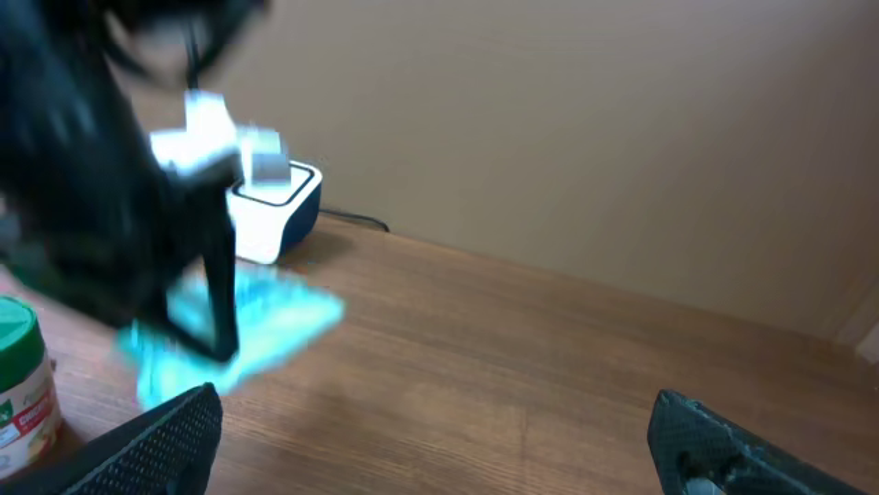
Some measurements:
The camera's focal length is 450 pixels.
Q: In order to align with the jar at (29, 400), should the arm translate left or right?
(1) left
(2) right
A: (1) left
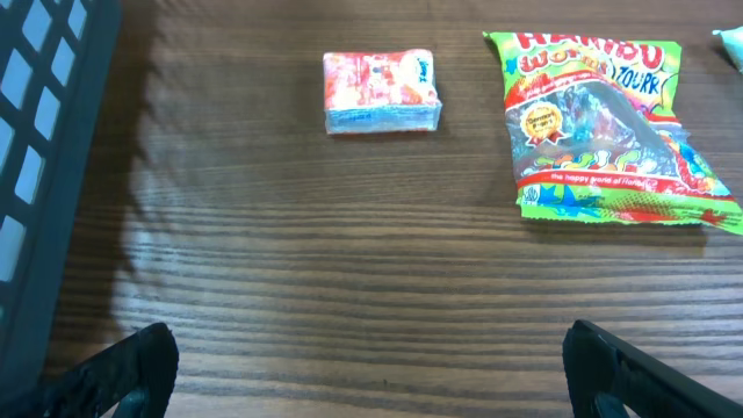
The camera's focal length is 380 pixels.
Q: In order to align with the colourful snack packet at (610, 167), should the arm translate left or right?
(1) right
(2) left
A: (1) right
